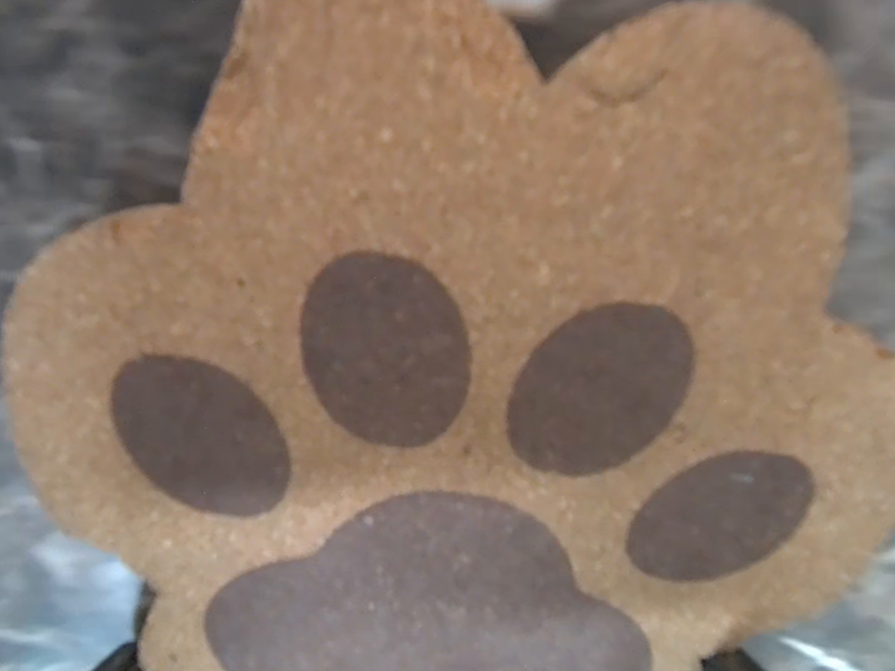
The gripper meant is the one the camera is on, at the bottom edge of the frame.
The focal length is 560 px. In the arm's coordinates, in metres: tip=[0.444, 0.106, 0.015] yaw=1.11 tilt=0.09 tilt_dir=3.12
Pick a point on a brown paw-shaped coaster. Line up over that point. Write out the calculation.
Brown paw-shaped coaster: pixel (431, 374)
Going straight down, the gripper lands at: (419, 670)
Gap right in the image ~ 0.002 m
Gap up in the image ~ 0.055 m
Image right, in the arm's axes = (cos(yaw), sin(yaw)) = (cos(1.11), sin(1.11)) = (0.445, 0.896)
Image up, in the arm's axes = (-sin(yaw), cos(yaw)) = (-0.896, 0.445)
Move = gap right * image right + gap up * image up = 0.002 * (0.445, 0.896) + 0.055 * (-0.896, 0.445) = (-0.048, 0.026) m
Target = tip + move = (0.444, 0.106) + (-0.048, 0.026) = (0.396, 0.132) m
Length of the move = sqrt((-0.048)**2 + 0.026**2) = 0.055 m
Lined up before the move (within 0.02 m)? 0.055 >= 0.02, so no
